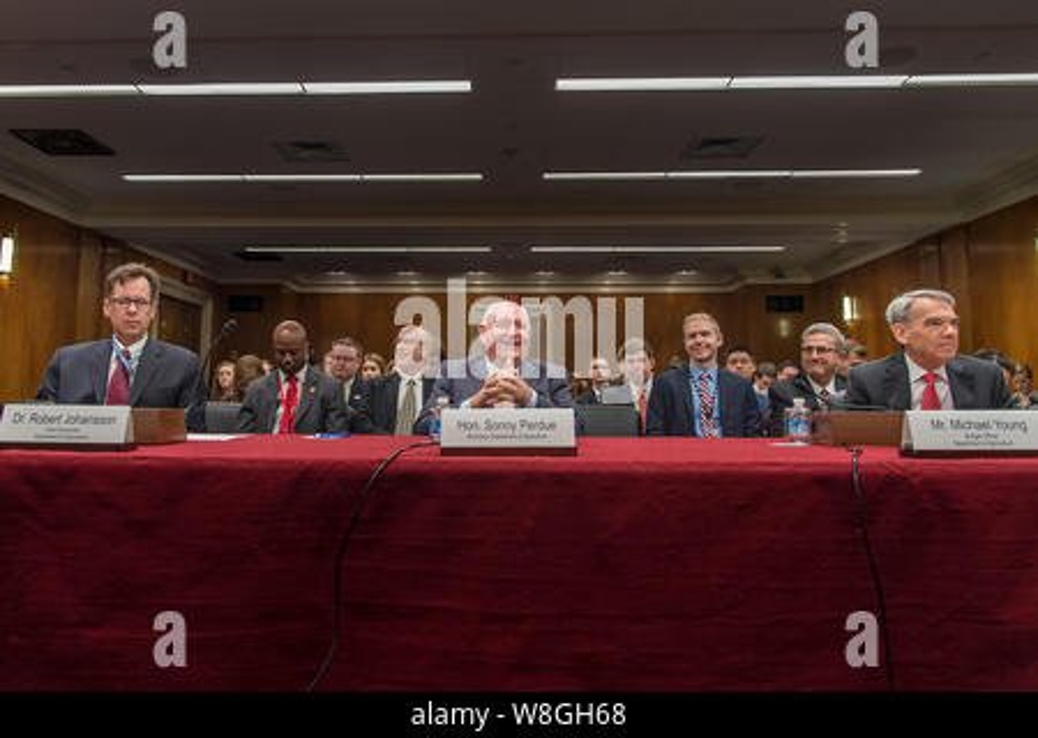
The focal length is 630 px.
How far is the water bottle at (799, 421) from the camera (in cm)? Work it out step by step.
Endpoints: (797, 397), (799, 444)
True span ≈ 11.5 cm
Apparent span = √((799 - 797)² + (444 - 397)²) = 47 px
Depth = focal length · true span / apparent span = 630 · 11.5 / 47 = 154.1 cm
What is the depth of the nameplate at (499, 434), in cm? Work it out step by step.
Endpoints: (439, 431), (576, 431)
True span ≈ 23.5 cm
Apparent span = 576 - 439 = 137 px
Depth = focal length · true span / apparent span = 630 · 23.5 / 137 = 108.1 cm
